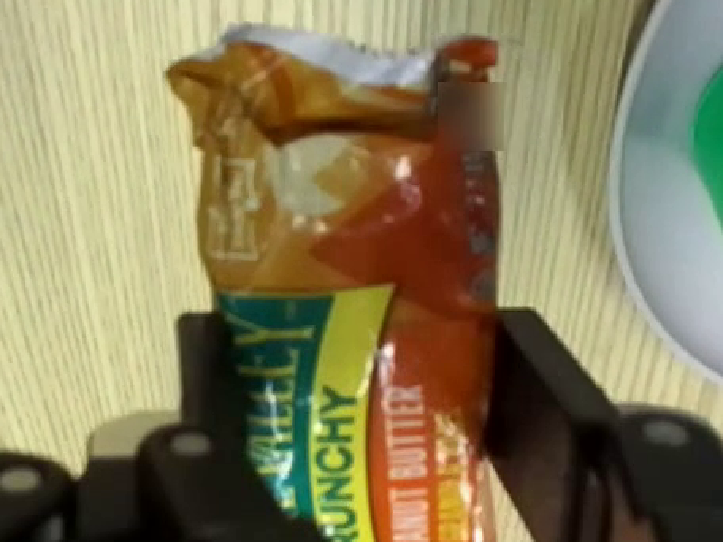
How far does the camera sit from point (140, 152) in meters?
0.31

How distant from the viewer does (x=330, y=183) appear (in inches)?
5.87

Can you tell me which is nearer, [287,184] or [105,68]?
[287,184]

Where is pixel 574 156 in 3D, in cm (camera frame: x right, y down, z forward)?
(5.7, -3.2, 33.6)

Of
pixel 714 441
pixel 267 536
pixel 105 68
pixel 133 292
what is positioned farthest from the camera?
pixel 133 292

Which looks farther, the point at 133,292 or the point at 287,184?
the point at 133,292

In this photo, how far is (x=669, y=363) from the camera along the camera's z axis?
395 mm

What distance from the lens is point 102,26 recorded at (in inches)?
11.22

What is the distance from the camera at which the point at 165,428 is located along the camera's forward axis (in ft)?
0.42

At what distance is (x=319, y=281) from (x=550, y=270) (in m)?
0.22

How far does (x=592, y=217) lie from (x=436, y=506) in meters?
0.20

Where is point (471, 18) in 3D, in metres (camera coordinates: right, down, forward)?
(0.027, -0.064, 0.303)

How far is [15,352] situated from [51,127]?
84mm

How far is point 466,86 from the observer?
15.3 centimetres

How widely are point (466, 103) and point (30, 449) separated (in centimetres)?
26.8

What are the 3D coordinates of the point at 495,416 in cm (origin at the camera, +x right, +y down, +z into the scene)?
(1.8, 2.0, 17.0)

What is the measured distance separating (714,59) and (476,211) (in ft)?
0.60

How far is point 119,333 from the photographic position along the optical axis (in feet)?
1.15

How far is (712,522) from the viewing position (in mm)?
113

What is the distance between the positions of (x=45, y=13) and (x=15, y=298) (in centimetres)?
9.4

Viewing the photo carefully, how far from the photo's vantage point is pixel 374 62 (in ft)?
0.50

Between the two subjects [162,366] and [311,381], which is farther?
[162,366]

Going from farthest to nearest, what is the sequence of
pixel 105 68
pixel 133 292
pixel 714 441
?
pixel 133 292, pixel 105 68, pixel 714 441
